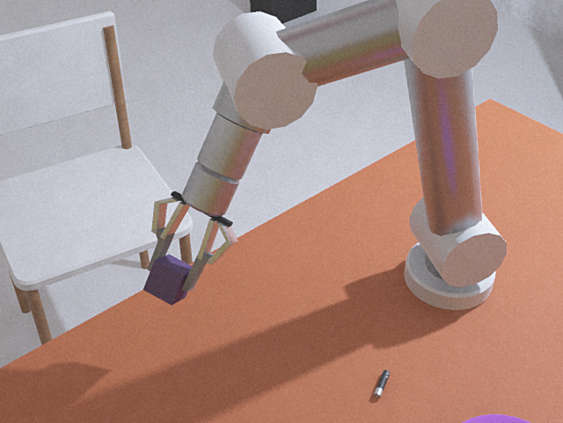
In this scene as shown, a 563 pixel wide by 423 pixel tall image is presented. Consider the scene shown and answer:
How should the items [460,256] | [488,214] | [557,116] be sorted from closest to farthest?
[460,256]
[488,214]
[557,116]

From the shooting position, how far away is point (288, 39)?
0.893m

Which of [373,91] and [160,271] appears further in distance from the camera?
[373,91]

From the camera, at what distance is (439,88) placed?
2.943 feet

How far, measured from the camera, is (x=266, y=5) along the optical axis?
3.623m

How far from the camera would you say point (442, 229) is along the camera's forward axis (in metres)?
1.071

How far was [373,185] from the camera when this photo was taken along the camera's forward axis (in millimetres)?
1377

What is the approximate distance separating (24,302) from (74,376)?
1.237m

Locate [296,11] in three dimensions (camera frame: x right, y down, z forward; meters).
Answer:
(0.073, -0.998, 3.727)

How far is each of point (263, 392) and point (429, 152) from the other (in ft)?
1.292

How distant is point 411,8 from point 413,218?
40.4 cm

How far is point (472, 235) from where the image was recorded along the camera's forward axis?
3.451ft

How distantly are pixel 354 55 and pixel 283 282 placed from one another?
436 millimetres

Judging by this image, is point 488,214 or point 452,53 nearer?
point 452,53

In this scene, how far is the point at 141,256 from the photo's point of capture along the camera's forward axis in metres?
2.325

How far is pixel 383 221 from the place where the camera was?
129.8 centimetres

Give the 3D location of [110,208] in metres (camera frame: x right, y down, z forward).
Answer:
(-0.429, -0.008, 1.865)
